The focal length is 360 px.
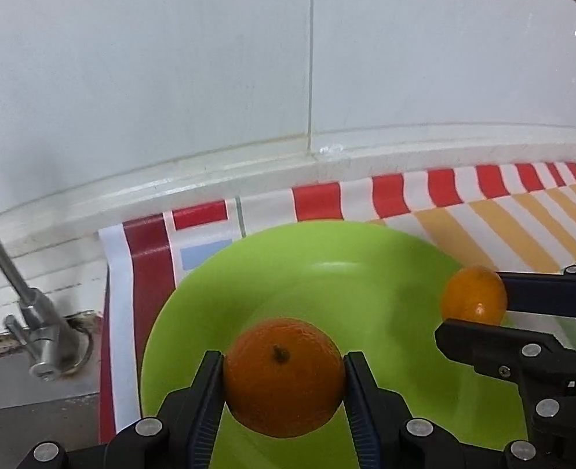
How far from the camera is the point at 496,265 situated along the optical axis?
0.26 m

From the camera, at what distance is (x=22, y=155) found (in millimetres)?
204

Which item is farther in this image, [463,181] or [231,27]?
[463,181]

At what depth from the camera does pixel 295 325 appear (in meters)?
0.11

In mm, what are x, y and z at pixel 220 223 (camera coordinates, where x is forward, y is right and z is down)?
(274, -52, -9)

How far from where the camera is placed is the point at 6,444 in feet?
0.50

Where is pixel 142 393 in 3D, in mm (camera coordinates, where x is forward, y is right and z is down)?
(157, -74, 79)

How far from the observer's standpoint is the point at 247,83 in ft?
0.79

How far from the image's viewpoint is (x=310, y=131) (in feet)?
0.93

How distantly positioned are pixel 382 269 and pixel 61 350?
0.22 meters

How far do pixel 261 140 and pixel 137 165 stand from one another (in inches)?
3.84

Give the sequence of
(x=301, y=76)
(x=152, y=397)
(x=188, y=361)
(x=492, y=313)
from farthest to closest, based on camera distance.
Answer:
(x=301, y=76), (x=188, y=361), (x=152, y=397), (x=492, y=313)

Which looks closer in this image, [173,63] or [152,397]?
[152,397]

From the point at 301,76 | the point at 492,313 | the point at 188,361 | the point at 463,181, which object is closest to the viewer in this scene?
the point at 492,313

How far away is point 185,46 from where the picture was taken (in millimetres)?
208

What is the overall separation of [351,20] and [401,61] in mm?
60

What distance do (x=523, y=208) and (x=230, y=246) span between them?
11.99 inches

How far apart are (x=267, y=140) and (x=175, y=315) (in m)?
0.15

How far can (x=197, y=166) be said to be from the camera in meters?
0.27

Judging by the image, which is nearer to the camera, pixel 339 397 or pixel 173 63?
pixel 339 397

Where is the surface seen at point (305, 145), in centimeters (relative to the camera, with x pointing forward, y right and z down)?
(28.9, 1.4, -7.4)

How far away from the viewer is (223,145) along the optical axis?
265mm

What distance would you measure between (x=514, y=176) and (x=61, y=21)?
0.45 metres
